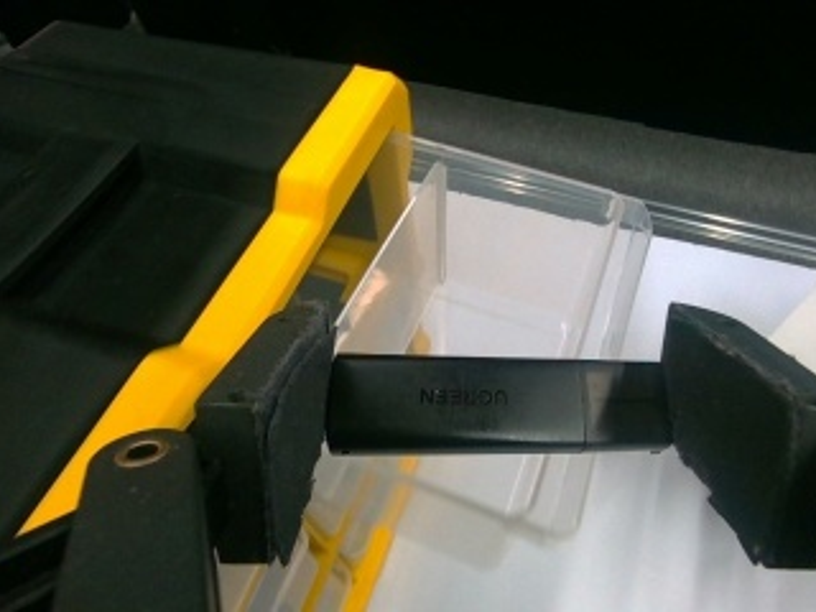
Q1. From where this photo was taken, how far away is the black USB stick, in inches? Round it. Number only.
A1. 3

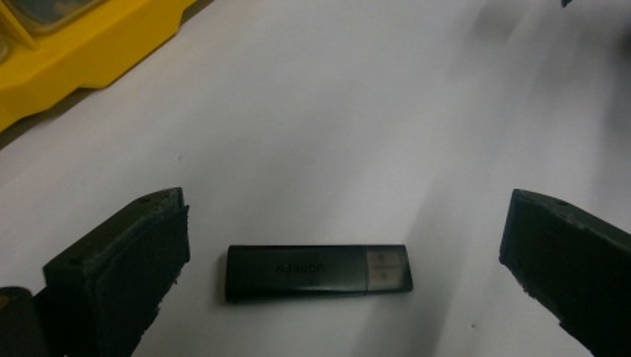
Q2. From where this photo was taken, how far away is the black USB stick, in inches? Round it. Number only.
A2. 4

